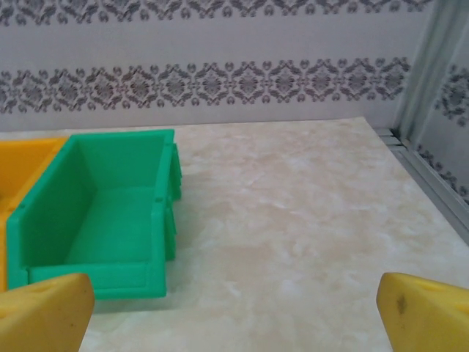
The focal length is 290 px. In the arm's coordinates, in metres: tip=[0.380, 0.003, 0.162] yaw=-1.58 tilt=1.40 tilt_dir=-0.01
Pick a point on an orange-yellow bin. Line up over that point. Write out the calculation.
Orange-yellow bin: pixel (25, 159)
Where the gripper would land: below the picture
Error right in the picture ≈ -0.246 m
Error up in the picture ≈ 0.230 m
Picture right, in the arm's axes = (cos(yaw), sin(yaw)) = (cos(-1.58), sin(-1.58)) = (-0.009, -1.000)
Picture up, in the arm's axes = (-sin(yaw), cos(yaw)) = (1.000, -0.009)
Move = error right × picture right + error up × picture up = -0.246 × (-0.009, -1.000) + 0.230 × (1.000, -0.009) = (0.232, 0.244) m
New position = tip + move = (0.380, 0.003) + (0.232, 0.244) = (0.612, 0.247) m
Length of the move = √(0.232² + 0.244²) = 0.337 m
Lined up to begin with (within 0.02 m)? 0.337 ≥ 0.02, so no
